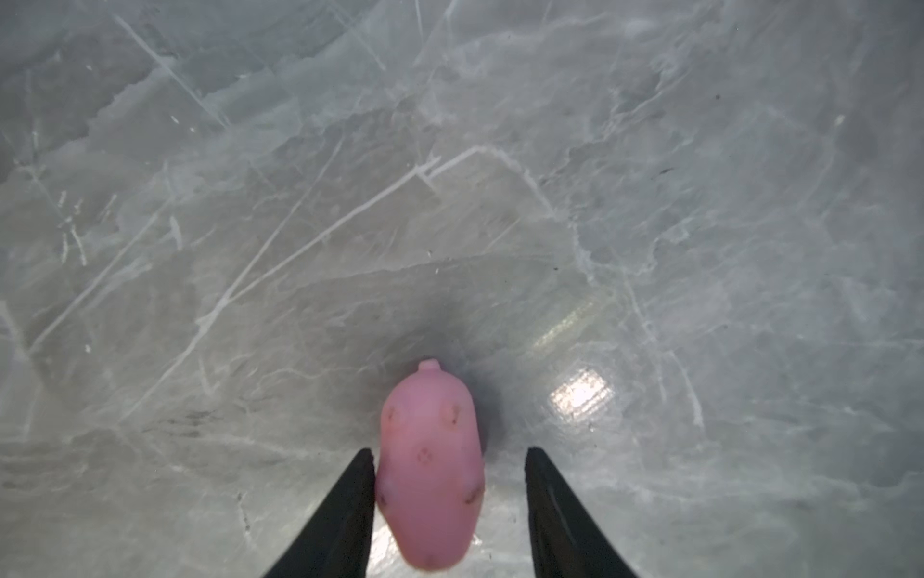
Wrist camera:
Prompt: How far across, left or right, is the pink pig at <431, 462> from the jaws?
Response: Roughly 0.6cm to the left for the pink pig at <431, 462>.

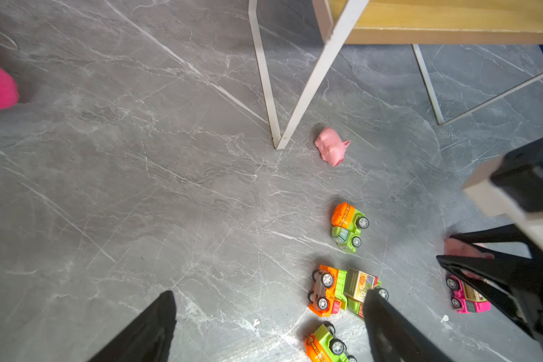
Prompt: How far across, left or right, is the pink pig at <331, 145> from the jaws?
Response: Roughly 7.4cm to the right for the pink pig at <331, 145>.

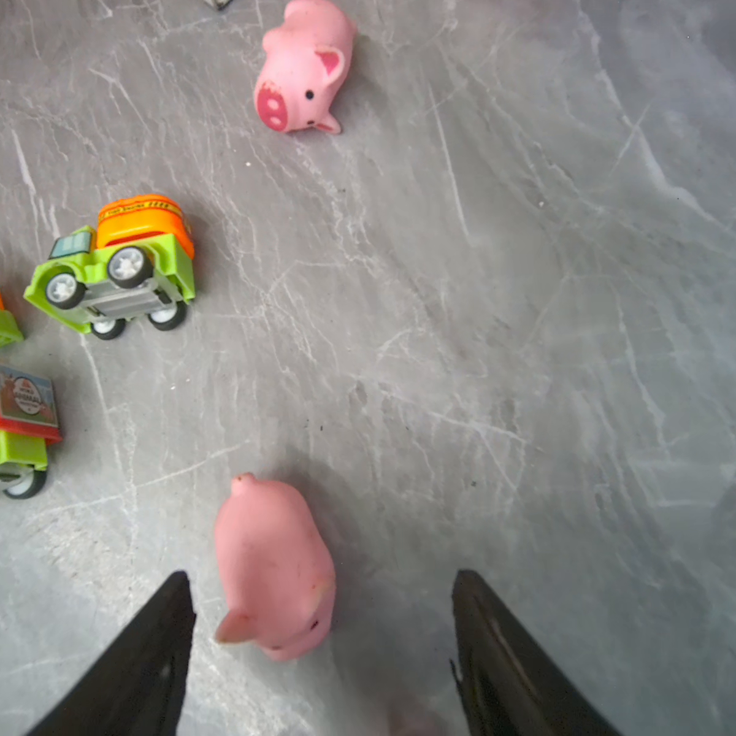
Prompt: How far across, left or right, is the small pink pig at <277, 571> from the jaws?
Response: Roughly 1.3cm to the left for the small pink pig at <277, 571>.

